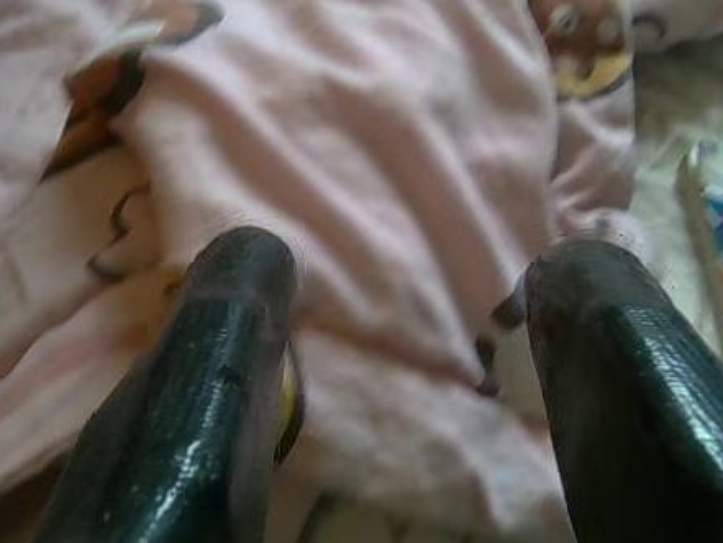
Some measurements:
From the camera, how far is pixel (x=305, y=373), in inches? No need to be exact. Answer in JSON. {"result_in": 8}
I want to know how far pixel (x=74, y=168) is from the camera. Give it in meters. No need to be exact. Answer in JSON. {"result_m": 0.28}
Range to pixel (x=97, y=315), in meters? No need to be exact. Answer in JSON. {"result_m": 0.23}
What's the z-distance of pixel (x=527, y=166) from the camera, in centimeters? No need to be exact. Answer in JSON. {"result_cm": 26}
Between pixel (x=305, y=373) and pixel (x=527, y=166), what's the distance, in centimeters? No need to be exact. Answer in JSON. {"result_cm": 13}
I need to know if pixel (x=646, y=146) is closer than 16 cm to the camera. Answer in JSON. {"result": false}
